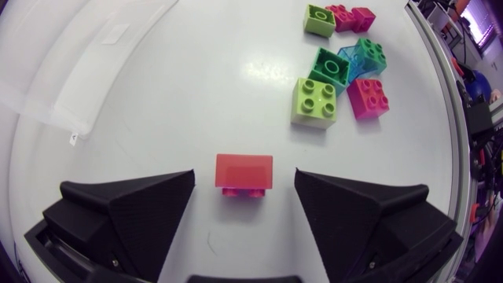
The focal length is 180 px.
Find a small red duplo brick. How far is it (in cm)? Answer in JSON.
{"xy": [244, 172], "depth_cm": 9.6}
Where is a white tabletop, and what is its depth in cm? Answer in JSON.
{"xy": [197, 94], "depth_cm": 14.5}
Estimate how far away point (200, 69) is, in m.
0.15
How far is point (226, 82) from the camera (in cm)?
14.9
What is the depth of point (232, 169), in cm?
9.7
